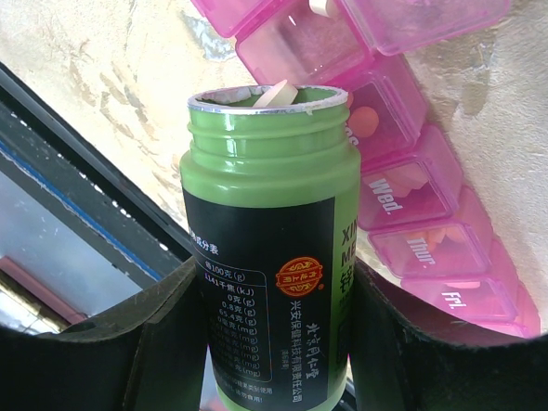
Could you check which is nearer to the camera, point (72, 121) or point (507, 50)?
Answer: point (507, 50)
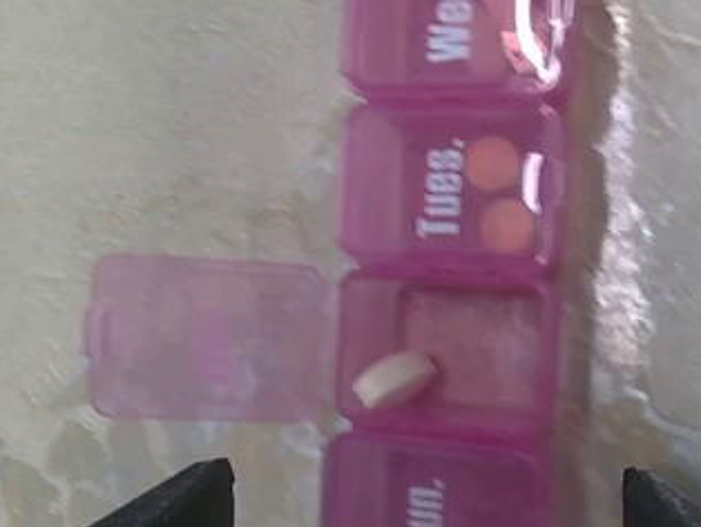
Could you check which is nearer to the camera, point (447, 398) or point (186, 244)?
Answer: point (447, 398)
